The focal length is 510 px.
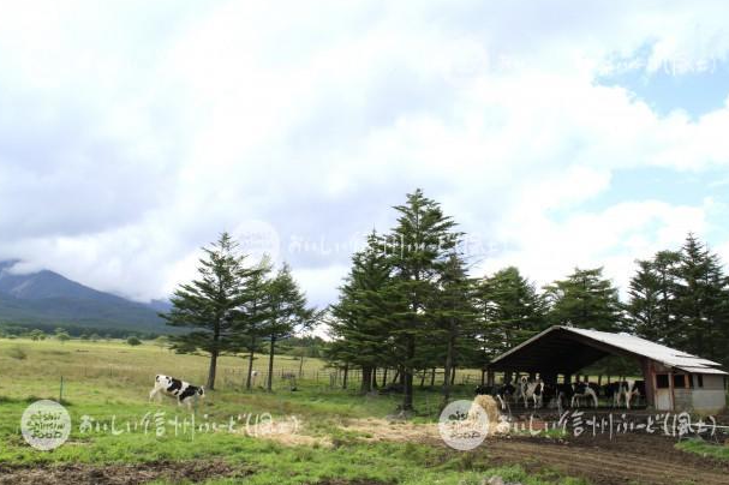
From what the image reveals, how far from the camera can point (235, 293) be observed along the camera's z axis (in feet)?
129

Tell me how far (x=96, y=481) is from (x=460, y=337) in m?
23.6

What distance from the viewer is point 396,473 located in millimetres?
11491

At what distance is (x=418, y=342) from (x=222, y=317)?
16200 millimetres

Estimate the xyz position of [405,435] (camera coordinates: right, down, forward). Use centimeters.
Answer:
(144, 681, 1808)

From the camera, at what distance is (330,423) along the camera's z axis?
19.7 metres

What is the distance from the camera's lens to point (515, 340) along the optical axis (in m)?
40.9

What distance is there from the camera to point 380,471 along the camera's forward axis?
11.7 metres

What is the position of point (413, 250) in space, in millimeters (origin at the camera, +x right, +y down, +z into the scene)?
(2768, 460, 28887)

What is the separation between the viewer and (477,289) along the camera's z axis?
26.6m

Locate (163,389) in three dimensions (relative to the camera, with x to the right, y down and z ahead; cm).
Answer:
(-925, 681, 2374)

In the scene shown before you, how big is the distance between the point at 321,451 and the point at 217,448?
271 cm

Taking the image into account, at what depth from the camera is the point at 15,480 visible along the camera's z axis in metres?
9.60

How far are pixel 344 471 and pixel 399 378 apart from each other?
37487 millimetres

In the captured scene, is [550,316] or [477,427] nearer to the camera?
[477,427]

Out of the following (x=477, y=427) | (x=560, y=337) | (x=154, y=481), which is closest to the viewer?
(x=154, y=481)

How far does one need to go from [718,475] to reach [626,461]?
2.10m

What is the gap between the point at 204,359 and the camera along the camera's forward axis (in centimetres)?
7222

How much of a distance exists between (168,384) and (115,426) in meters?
7.83

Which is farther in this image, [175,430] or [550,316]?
[550,316]

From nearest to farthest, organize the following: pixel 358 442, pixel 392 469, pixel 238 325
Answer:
1. pixel 392 469
2. pixel 358 442
3. pixel 238 325

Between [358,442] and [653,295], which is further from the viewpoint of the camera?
[653,295]

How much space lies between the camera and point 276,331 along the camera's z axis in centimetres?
3969
